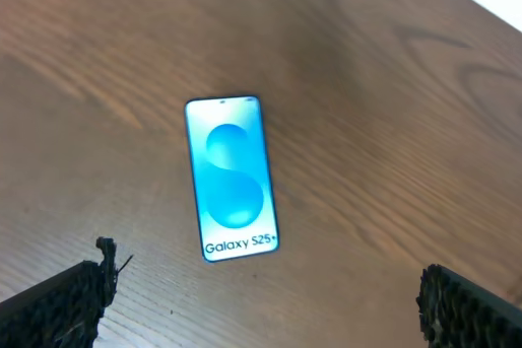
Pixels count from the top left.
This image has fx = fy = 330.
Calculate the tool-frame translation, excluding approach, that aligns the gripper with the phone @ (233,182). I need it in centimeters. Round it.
Left 3 cm / down 8 cm
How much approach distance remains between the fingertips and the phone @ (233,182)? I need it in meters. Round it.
0.21 m
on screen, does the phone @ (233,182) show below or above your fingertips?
Above
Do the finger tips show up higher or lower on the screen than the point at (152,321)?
Higher
